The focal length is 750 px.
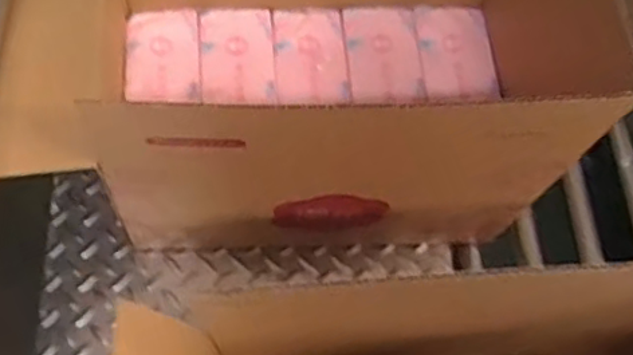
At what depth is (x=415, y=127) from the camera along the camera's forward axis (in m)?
0.610

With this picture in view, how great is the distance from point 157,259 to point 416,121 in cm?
43.3

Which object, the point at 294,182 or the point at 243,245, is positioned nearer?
the point at 294,182

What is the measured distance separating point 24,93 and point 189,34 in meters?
0.229

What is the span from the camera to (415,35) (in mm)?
882

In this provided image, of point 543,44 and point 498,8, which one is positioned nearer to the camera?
point 543,44

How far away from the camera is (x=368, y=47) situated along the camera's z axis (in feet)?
2.866

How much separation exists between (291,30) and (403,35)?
0.131 metres

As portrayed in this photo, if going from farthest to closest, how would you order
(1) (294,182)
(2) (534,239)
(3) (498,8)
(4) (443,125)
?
1. (2) (534,239)
2. (3) (498,8)
3. (1) (294,182)
4. (4) (443,125)

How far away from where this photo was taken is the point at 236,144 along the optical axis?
24.23 inches

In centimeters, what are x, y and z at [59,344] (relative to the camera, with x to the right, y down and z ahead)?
(-29.5, 19.1, 86.1)

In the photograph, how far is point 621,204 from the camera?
3.248 feet

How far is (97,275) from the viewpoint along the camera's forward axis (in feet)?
2.925

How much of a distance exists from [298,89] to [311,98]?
1.9 centimetres

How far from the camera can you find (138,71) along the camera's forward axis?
83.0cm

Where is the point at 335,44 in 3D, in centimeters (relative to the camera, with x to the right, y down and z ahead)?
(2.2, -15.4, 86.4)

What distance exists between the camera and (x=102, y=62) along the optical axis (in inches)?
28.95

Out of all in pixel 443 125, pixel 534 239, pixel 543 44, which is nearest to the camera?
pixel 443 125

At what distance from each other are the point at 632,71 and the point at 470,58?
28.9 centimetres

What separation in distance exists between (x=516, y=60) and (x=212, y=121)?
39.6 centimetres

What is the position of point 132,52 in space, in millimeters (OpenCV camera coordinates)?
(-212, -143, 838)

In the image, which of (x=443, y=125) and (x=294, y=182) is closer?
(x=443, y=125)

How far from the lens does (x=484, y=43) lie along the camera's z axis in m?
0.883
